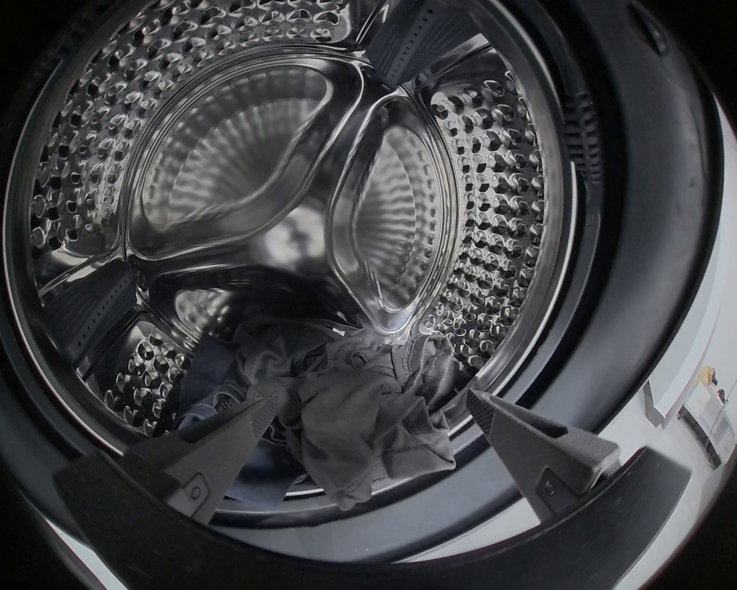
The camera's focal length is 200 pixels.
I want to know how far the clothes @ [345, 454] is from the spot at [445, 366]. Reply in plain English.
A string stretched from the clothes @ [345, 454] to the spot at [445, 366] would measure 97 millimeters.

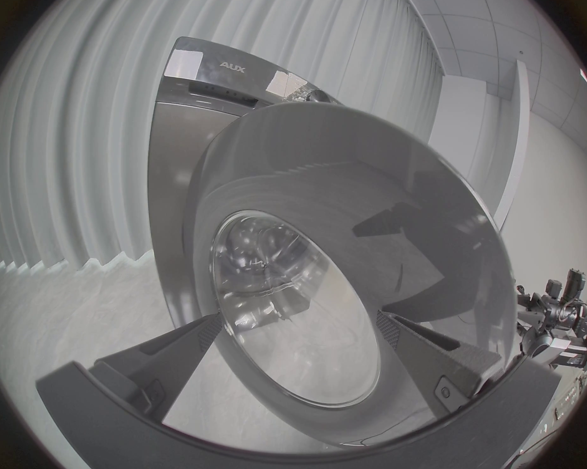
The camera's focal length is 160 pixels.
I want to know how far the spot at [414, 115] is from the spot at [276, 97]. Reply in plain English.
A string stretched from the spot at [414, 115] to the spot at [276, 97] would measure 2001 millimeters.

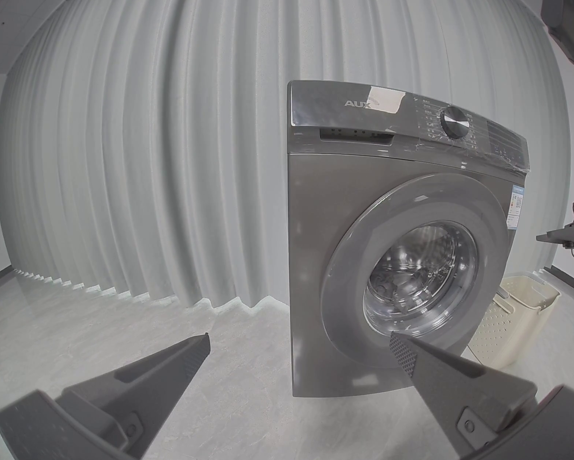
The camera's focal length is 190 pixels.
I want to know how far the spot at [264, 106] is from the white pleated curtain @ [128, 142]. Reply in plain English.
A string stretched from the spot at [264, 106] to the white pleated curtain @ [128, 142] would measure 699 millimeters.

